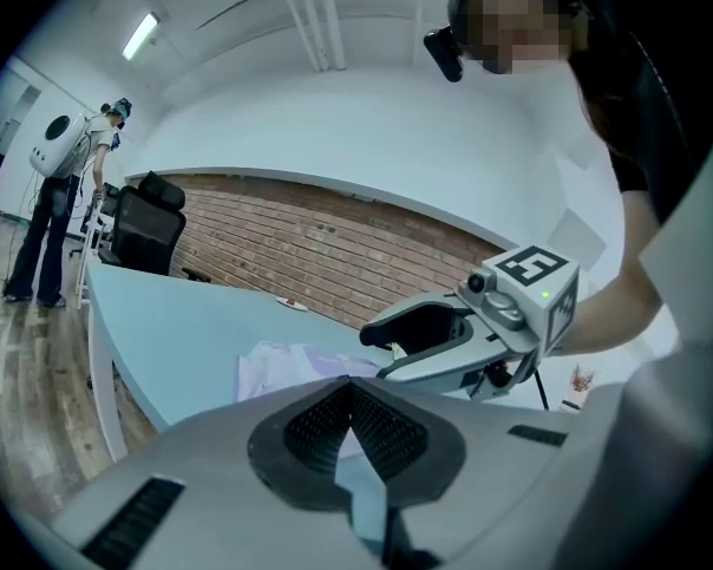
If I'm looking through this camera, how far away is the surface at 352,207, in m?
0.942 m.
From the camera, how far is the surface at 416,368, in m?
Approximately 0.117 m.
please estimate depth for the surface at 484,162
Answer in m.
It's 0.773 m away.
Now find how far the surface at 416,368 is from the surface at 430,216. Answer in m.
I'd say 0.895 m.
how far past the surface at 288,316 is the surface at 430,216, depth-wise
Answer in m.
The surface at 430,216 is 0.255 m farther back.
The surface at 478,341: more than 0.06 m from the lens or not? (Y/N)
Y
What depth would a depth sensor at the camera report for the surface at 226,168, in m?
0.965 m or so.
